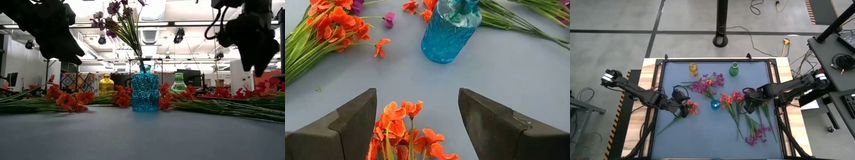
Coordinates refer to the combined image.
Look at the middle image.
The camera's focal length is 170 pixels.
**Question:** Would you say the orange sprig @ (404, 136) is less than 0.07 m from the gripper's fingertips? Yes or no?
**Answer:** No.

